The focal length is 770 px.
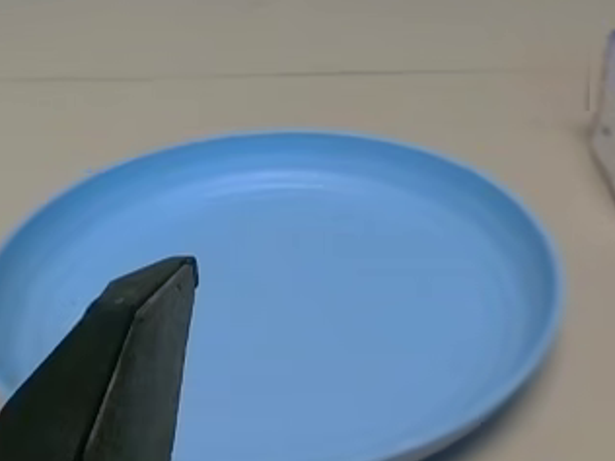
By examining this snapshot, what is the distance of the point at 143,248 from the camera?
0.965ft

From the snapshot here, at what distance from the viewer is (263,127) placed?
1.331 feet

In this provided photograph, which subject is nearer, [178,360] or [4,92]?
[178,360]

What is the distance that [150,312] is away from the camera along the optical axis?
0.102 m

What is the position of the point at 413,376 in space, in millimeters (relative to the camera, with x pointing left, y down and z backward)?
(-32, 44, -232)

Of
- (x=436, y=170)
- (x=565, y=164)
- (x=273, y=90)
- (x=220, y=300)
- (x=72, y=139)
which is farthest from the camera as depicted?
(x=273, y=90)

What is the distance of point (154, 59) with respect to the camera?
1.668 ft

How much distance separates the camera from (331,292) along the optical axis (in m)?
0.271

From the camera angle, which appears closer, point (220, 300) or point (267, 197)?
point (220, 300)

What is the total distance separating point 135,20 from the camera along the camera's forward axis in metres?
0.586

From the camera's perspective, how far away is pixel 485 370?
0.229 m

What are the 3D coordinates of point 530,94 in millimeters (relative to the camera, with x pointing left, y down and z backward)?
(-127, -78, -429)

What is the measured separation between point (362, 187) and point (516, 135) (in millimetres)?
108

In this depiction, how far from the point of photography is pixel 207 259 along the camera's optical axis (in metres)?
0.289

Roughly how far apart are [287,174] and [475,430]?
5.86 inches

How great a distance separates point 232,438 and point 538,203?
0.582ft

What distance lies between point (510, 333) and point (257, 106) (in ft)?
0.776
